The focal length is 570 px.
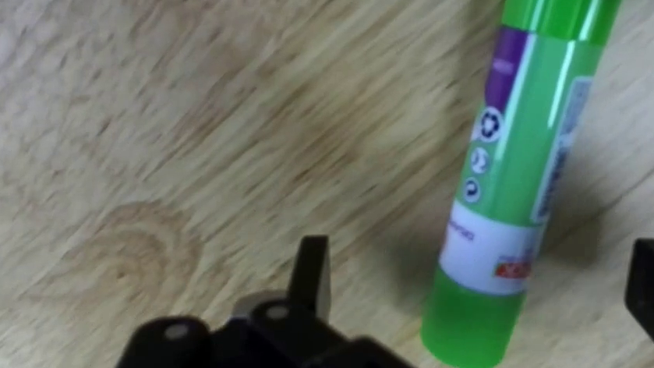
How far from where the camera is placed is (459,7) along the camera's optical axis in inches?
5.76

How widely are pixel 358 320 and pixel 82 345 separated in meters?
0.09

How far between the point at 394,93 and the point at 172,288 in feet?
0.29

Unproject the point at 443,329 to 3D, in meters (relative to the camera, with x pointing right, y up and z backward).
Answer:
(0.032, -0.041, -0.157)

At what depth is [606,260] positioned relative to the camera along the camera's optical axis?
0.17 meters

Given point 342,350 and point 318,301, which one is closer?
point 342,350

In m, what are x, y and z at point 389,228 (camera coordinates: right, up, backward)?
(0.019, -0.013, -0.169)

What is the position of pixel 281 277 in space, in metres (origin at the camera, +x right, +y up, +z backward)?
(-0.014, -0.029, -0.176)

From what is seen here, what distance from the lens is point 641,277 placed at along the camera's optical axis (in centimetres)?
14.7

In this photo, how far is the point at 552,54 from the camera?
0.12 metres

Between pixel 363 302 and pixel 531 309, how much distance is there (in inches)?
2.11

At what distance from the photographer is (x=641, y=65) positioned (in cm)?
14.9

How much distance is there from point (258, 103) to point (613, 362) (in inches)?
5.64

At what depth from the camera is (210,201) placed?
16.8 centimetres

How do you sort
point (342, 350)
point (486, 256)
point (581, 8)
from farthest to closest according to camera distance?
1. point (486, 256)
2. point (581, 8)
3. point (342, 350)

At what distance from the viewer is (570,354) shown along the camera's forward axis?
183mm

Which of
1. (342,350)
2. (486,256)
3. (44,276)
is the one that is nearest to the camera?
(342,350)

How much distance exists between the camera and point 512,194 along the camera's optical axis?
137mm

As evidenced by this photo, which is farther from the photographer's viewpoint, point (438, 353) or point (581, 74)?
point (438, 353)

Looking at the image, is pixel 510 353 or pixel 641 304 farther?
pixel 510 353

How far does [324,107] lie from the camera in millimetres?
157

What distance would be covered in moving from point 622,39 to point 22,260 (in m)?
0.18

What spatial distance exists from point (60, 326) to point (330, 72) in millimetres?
116
